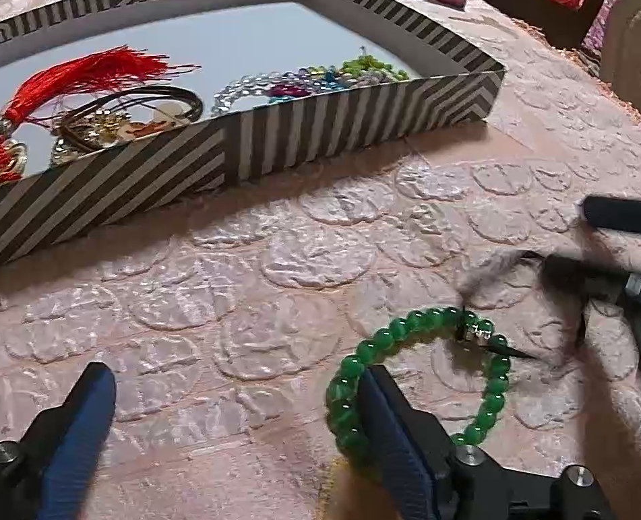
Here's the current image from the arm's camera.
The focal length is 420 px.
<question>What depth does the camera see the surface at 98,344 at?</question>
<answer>It's about 0.117 meters away.</answer>
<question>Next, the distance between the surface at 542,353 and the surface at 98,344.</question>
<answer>Somewhere around 0.162 meters.</answer>
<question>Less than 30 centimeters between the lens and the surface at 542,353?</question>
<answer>yes</answer>
